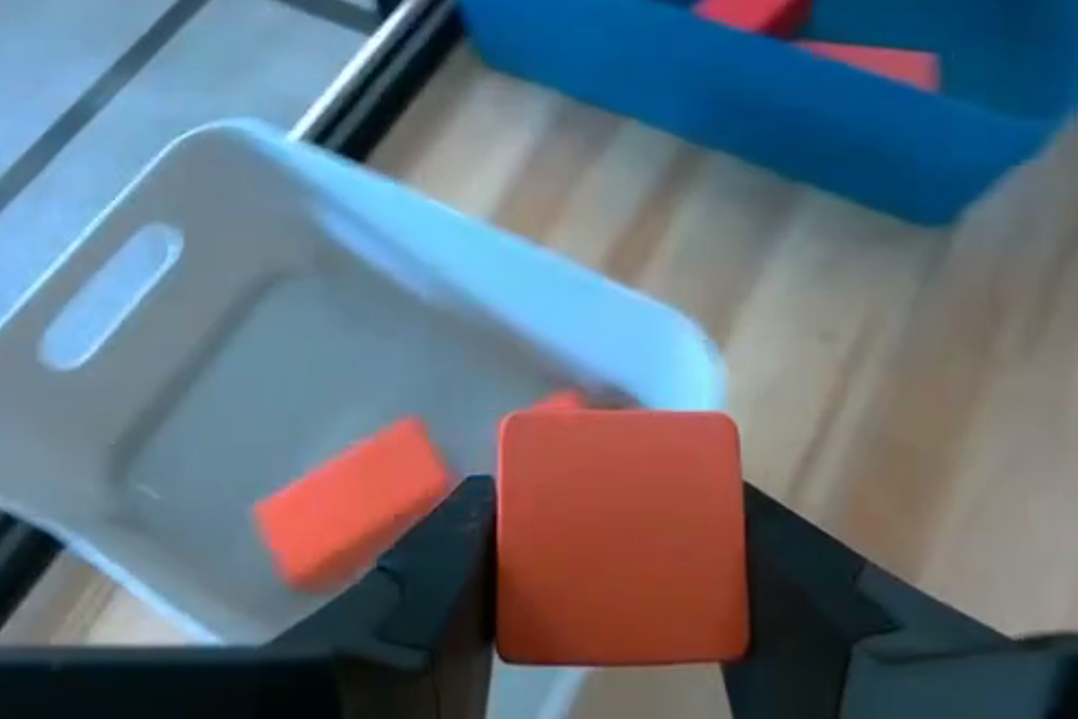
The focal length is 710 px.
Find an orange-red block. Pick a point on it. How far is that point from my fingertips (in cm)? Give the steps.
Where the fingertips would meet: at (603, 513), depth ≈ 11.0 cm
Orange-red block: at (922, 64), depth ≈ 29.7 cm
Forward = object depth - fingertip depth = 29.7 - 11.0 = 18.7 cm
Right of the fingertips ≈ 15.3 cm
Down from the fingertips ≈ -15.7 cm
Distance = √(forward² + right² + down²) = √(18.7² + 15.3² + (-15.7)²) = 28.8 cm
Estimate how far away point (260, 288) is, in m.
0.28
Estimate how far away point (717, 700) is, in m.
0.22
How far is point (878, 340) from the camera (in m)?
0.27
